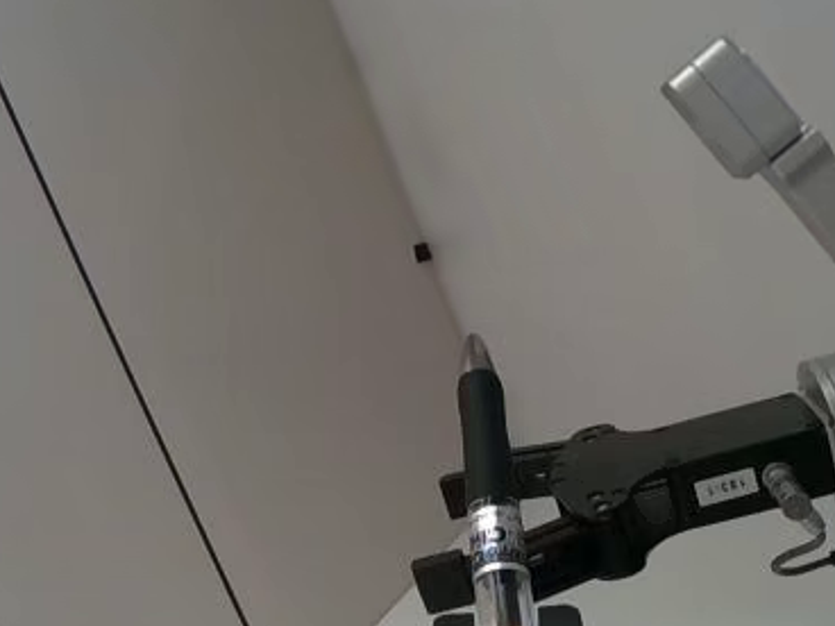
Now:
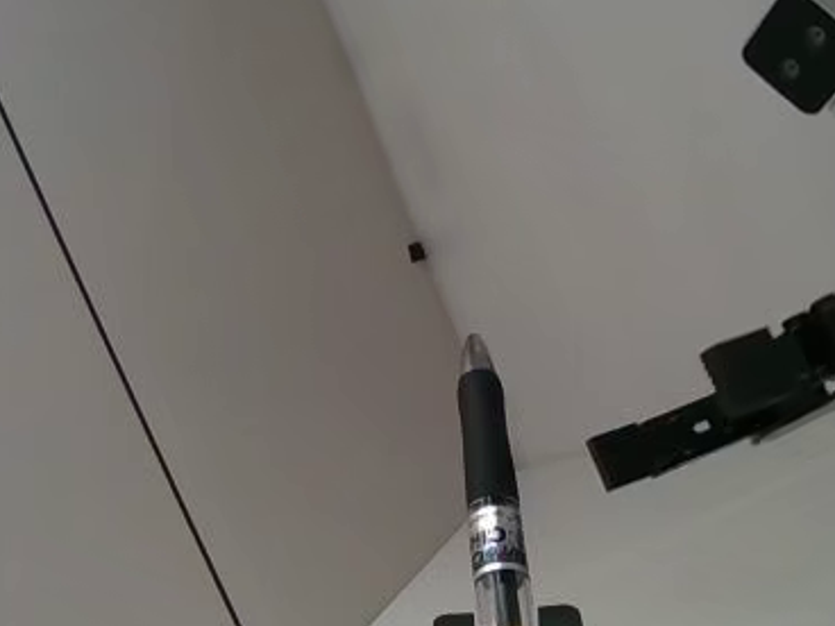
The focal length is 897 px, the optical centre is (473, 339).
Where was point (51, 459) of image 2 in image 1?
[59, 458]
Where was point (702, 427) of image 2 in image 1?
moved
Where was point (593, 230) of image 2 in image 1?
[598, 230]
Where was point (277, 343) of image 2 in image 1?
[284, 343]
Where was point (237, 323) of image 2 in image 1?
[243, 323]
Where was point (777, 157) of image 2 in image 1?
hidden
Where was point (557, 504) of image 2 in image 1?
hidden
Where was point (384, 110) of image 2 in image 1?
[390, 110]
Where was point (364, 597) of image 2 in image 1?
[370, 597]
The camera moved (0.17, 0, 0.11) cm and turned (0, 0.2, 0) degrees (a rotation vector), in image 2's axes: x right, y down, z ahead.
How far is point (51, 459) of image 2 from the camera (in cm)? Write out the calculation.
In image 1: (59, 458)
Lens distortion: small
Without the rotation = (59, 458) rotated by (0, -0.2, 0) degrees = (55, 458)
Parallax in x = 55 - 51 = 4 px, too small to triangulate
Depth ≈ 49.2 cm
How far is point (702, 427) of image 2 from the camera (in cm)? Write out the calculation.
In image 1: it moved, so can't triangulate
Depth ≈ 28.4 cm
